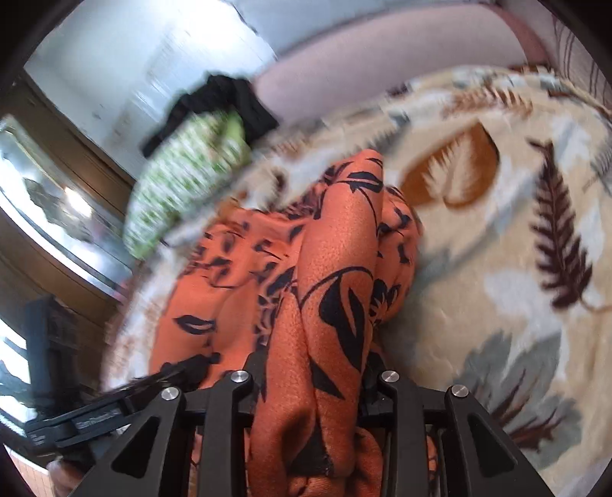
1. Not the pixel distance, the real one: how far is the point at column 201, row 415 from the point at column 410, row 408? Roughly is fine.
7 cm
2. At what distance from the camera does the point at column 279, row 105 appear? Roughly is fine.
43 cm
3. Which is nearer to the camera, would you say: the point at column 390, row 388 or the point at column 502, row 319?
the point at column 390, row 388
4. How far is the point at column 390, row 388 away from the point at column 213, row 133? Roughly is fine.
58 cm
